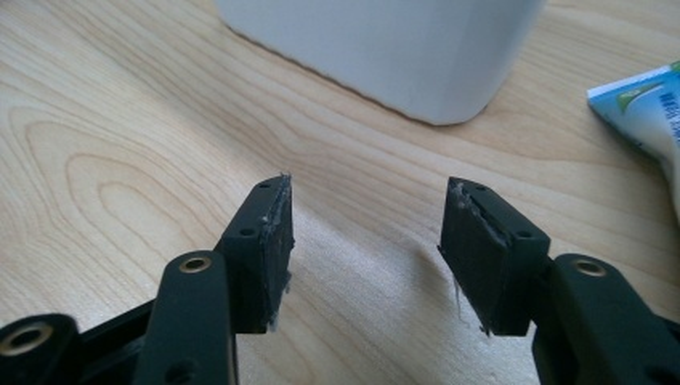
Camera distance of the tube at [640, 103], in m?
0.129 meters
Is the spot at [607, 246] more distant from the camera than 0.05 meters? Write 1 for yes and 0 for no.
1
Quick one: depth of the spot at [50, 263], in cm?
11.4 centimeters
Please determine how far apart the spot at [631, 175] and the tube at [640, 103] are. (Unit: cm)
2.7 centimeters
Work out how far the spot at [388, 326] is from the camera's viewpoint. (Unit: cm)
10.4 centimeters
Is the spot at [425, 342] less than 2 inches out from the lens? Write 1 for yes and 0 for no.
0
